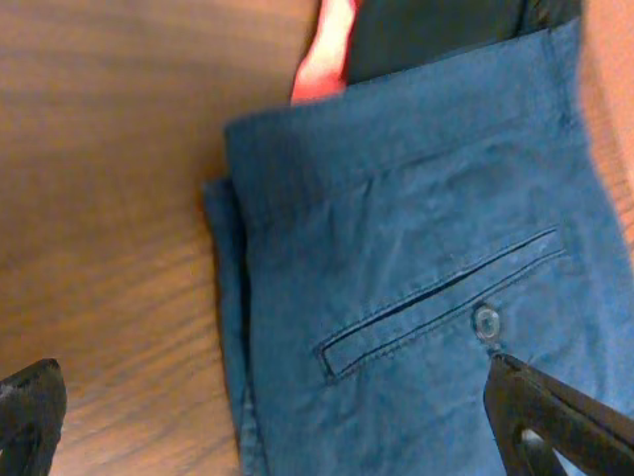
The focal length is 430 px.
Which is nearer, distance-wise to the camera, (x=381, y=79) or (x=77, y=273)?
(x=77, y=273)

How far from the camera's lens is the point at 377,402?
0.171 m

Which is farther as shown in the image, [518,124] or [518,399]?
[518,124]

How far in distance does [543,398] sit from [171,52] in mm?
165

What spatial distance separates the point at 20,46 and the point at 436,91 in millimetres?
170

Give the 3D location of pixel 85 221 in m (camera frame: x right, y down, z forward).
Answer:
(-0.080, -0.006, 0.140)

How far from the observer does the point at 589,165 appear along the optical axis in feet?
0.800

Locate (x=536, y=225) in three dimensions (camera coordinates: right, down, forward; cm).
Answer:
(10.5, -0.6, 21.7)

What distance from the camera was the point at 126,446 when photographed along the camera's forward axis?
0.450 ft

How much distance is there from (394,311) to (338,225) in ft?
0.137

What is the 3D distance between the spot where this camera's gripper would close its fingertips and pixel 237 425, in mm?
77

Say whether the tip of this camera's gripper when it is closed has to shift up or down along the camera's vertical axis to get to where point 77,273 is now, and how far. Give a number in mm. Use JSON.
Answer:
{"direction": "up", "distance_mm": 23}

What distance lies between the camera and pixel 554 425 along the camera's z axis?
0.074 m

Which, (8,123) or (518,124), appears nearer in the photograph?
(8,123)

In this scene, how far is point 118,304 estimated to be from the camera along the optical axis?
5.59 inches

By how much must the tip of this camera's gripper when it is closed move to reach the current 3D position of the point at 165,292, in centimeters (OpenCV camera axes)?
(-4.5, -1.4, 5.7)

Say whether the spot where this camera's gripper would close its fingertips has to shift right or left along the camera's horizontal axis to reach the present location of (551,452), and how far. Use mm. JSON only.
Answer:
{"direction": "right", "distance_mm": 49}

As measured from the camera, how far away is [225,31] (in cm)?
18.0

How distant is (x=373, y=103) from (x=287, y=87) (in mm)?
39

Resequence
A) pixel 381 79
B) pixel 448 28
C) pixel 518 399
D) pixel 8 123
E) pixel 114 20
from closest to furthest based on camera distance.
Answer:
pixel 518 399
pixel 8 123
pixel 114 20
pixel 381 79
pixel 448 28

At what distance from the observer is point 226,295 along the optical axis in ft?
0.531

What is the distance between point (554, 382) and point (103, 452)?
0.430 feet

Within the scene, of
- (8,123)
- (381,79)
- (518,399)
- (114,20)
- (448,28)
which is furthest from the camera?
(448,28)

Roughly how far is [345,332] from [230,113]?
0.332ft

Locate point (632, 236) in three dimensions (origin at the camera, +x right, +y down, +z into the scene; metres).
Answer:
(0.243, -0.002, 0.358)

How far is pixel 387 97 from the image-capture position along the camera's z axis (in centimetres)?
19.3

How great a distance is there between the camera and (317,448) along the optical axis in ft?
0.534
